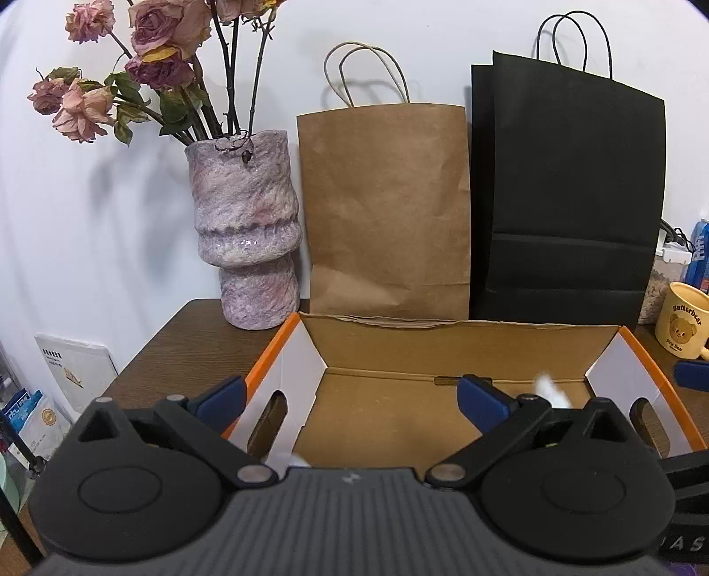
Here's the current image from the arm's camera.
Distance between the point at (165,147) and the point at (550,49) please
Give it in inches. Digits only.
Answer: 23.3
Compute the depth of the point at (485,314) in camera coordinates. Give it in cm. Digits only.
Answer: 36.7
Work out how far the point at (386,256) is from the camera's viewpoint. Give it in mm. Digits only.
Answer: 390
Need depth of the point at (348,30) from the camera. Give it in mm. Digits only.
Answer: 328
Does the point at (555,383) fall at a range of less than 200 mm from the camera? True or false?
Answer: false
